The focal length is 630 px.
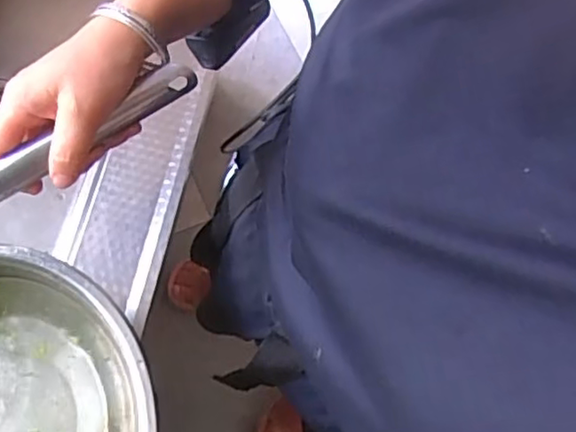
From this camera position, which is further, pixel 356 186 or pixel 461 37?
pixel 356 186

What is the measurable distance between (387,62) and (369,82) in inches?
0.50

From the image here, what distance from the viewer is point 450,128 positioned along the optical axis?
0.267 meters

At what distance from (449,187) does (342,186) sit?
4.6 centimetres

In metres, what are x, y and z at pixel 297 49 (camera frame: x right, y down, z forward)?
(0.022, -0.393, 1.468)

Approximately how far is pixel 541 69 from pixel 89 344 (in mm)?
412

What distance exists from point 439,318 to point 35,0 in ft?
2.740

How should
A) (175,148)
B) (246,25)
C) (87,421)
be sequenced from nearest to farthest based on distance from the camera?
(246,25) → (87,421) → (175,148)

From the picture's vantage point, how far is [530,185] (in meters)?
0.254

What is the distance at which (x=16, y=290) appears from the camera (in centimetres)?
51.4

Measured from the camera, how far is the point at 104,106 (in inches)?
14.12

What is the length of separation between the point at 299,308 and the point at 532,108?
188mm

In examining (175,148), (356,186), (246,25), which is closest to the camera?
(356,186)

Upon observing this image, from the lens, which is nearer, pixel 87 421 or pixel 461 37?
pixel 461 37

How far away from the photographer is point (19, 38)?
88.8 cm

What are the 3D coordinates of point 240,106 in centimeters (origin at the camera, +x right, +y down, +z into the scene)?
(-10.7, -24.6, 139.1)

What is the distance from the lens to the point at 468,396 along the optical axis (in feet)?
0.901

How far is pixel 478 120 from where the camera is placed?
260 mm

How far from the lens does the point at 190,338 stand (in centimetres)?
128.6

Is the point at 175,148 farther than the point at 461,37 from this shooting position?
Yes

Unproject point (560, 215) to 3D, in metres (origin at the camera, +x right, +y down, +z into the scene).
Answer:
(0.094, -0.003, 0.248)

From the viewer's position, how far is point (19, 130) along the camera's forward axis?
14.15 inches

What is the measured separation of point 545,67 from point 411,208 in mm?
75
